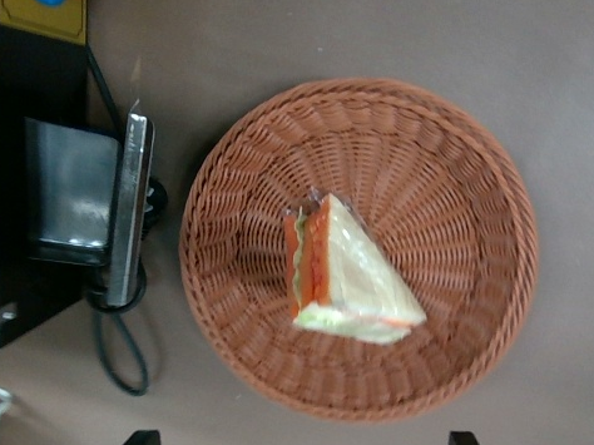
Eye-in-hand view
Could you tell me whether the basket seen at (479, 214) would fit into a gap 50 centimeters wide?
yes

